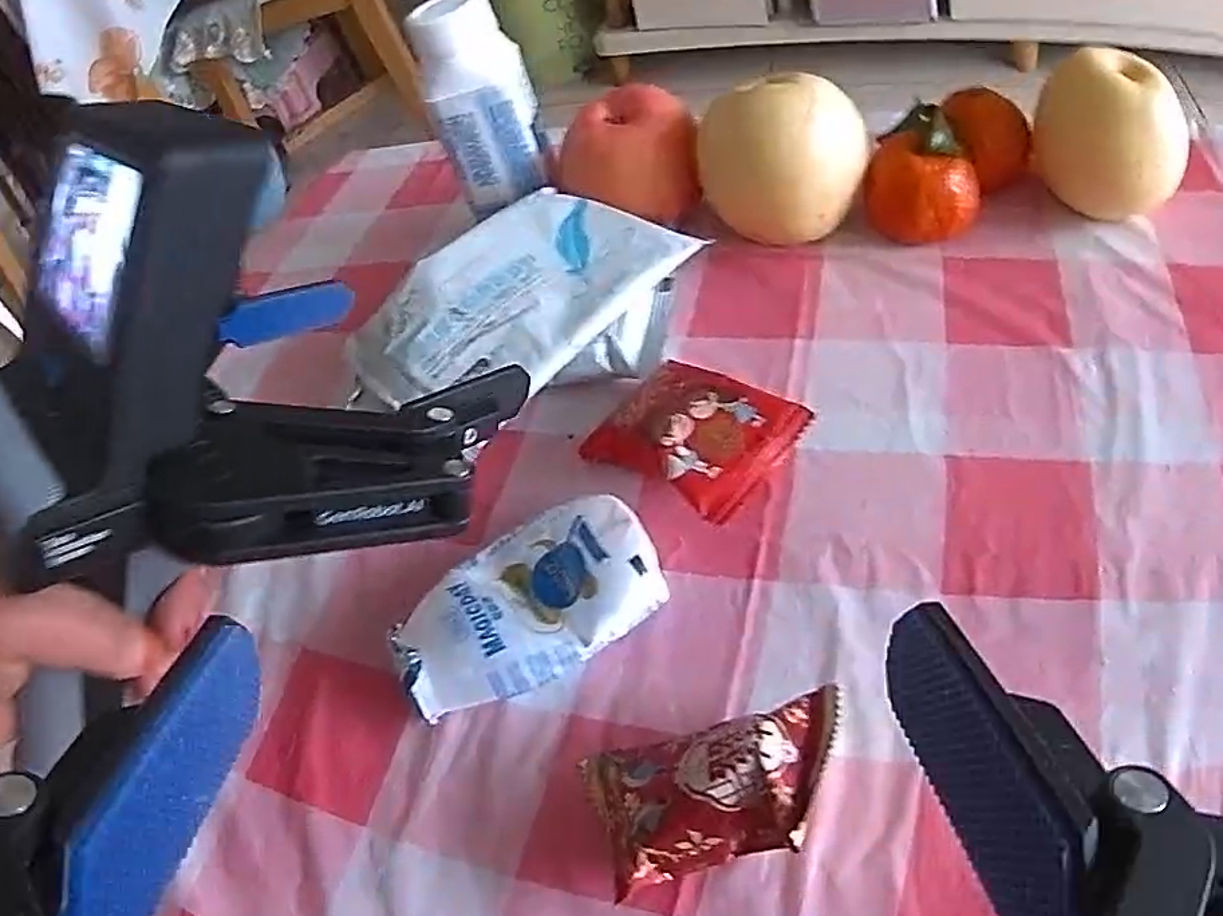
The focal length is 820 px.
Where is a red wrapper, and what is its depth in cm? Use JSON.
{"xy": [691, 804], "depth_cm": 19.5}
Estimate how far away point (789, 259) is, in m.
0.371
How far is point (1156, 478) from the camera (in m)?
0.239
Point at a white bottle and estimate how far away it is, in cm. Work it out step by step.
Position in the image: (484, 102)
Endpoints: (432, 118), (530, 82)
Size in pixels = √((530 − 432)² + (118 − 82)²) = 104 px
Physical size ≈ 5.0 cm
Depth = focal length × physical size ÷ size in pixels = 820 × 5.0 ÷ 104 = 39.4 cm
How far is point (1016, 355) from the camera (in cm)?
29.5
